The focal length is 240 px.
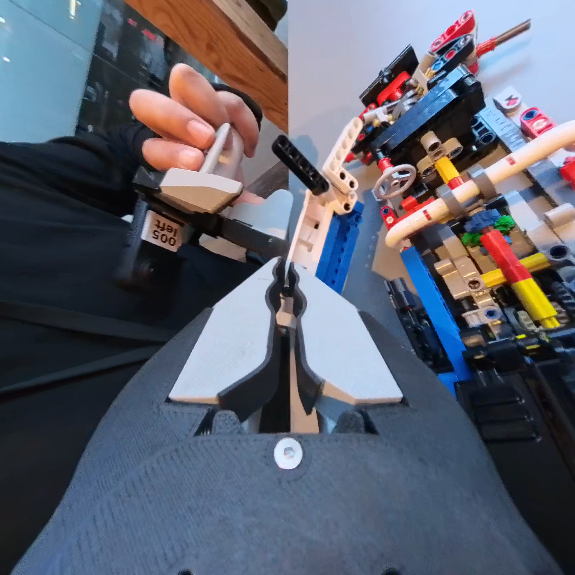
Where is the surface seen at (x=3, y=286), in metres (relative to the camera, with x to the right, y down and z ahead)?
(-0.259, -0.001, 0.220)

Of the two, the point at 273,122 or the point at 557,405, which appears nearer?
the point at 557,405

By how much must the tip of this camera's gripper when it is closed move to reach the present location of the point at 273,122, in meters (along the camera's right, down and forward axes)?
(-0.062, -0.742, 0.950)

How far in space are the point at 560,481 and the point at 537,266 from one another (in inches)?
3.31

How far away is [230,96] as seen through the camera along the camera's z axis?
181mm

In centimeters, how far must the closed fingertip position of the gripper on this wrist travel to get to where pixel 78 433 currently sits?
22.7

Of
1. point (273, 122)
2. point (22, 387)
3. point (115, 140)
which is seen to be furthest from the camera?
point (273, 122)

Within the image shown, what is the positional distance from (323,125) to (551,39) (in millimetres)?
168

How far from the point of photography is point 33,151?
0.295m

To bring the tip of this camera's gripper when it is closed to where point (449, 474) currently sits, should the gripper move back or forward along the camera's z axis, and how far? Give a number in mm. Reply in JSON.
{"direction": "back", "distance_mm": 103}

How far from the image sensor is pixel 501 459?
3.16 inches

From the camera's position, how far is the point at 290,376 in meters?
0.242

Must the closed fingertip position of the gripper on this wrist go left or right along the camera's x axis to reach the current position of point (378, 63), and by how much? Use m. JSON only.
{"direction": "right", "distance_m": 0.084}

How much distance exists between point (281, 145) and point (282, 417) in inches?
9.45

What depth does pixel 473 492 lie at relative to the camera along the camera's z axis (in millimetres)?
48

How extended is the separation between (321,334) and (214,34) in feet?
3.716

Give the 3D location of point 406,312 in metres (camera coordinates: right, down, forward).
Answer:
(0.059, 0.013, 0.119)

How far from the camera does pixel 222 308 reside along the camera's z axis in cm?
9.6

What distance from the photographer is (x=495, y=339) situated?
0.105 meters

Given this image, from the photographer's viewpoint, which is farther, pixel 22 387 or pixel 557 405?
pixel 22 387

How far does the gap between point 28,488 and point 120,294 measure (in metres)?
0.163

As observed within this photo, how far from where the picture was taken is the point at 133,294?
26.7 cm

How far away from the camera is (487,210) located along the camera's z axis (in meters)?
0.115

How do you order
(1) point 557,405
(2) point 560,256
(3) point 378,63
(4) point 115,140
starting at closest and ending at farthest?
1. (1) point 557,405
2. (2) point 560,256
3. (3) point 378,63
4. (4) point 115,140

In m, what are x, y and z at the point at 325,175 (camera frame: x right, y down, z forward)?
(0.023, -0.068, 0.148)

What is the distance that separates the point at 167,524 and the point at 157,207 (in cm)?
21.7
